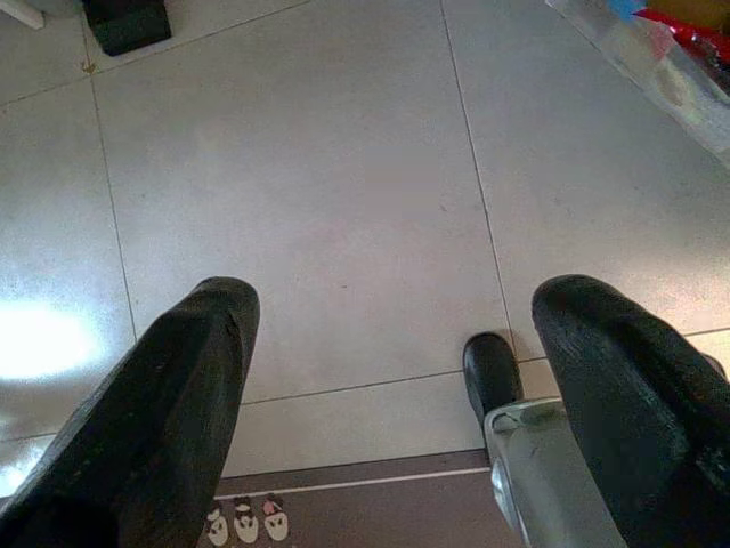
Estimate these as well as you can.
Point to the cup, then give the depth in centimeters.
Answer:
I don't see any cup in this image.
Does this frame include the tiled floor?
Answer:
Yes.
